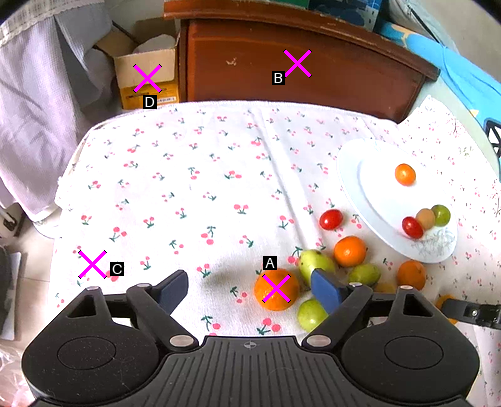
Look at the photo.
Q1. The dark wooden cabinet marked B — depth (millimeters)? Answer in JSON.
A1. {"result_mm": 291}

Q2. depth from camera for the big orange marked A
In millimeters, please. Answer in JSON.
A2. {"result_mm": 153}

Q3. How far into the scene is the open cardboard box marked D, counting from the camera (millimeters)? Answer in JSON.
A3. {"result_mm": 367}

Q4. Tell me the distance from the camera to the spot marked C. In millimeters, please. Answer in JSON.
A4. {"result_mm": 161}

